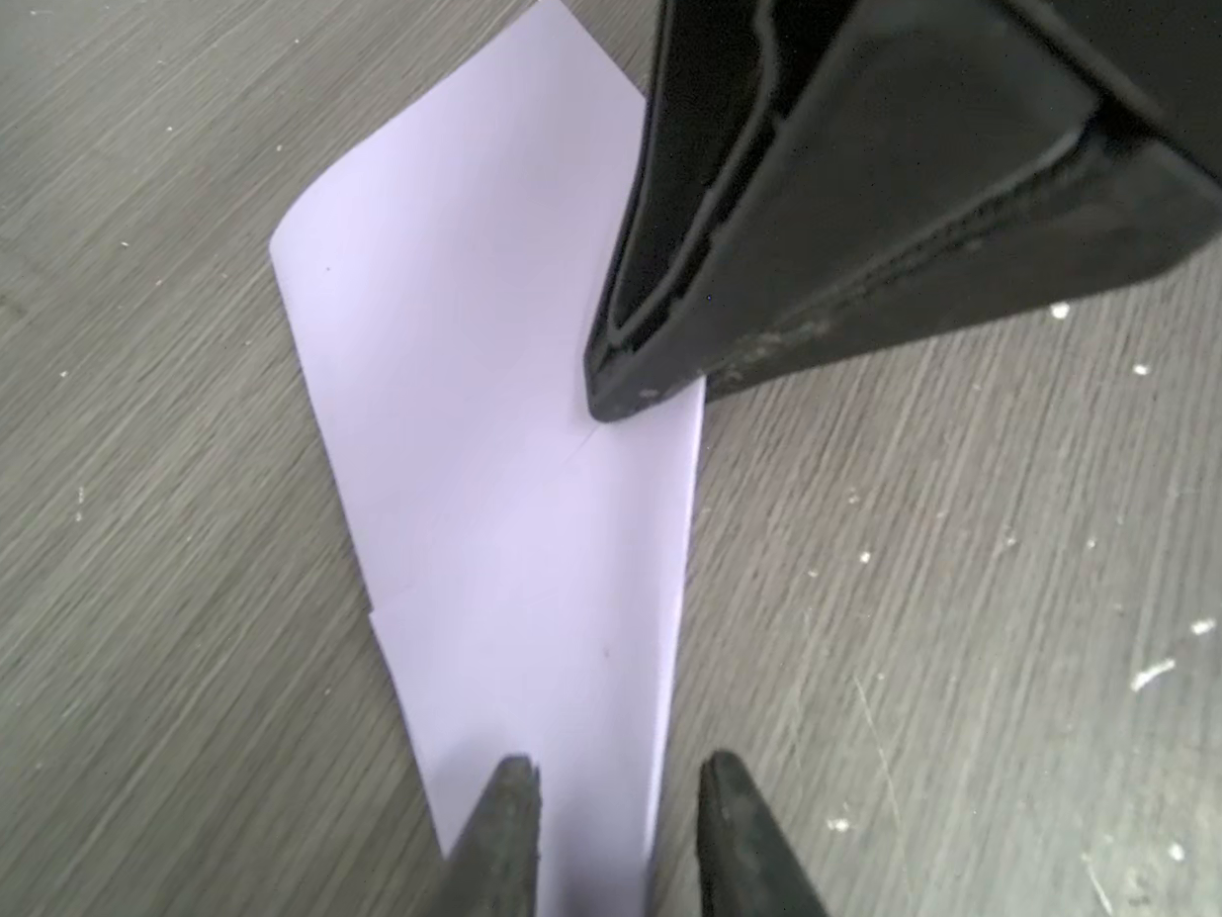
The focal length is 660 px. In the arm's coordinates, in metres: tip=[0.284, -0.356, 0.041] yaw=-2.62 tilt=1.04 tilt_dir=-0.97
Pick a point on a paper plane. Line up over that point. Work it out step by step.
Paper plane: at (515, 467)
Going straight down, the gripper lands at: (626, 815)
Offset right in the image ≈ -0.023 m
Offset up in the image ≈ 0.065 m
Image right, in the arm's axes = (cos(yaw), sin(yaw)) = (cos(-2.62), sin(-2.62)) = (-0.867, -0.498)
Image up, in the arm's axes = (-sin(yaw), cos(yaw)) = (0.498, -0.867)
Move = offset right × image right + offset up × image up = -0.023 × (-0.867, -0.498) + 0.065 × (0.498, -0.867) = (0.052, -0.045) m
Target = tip + move = (0.284, -0.356) + (0.052, -0.045) = (0.336, -0.401) m
Length of the move = √(0.052² + (-0.045)²) = 0.069 m
Lined up before moving (within 0.02 m)? 0.069 ≥ 0.02, so no
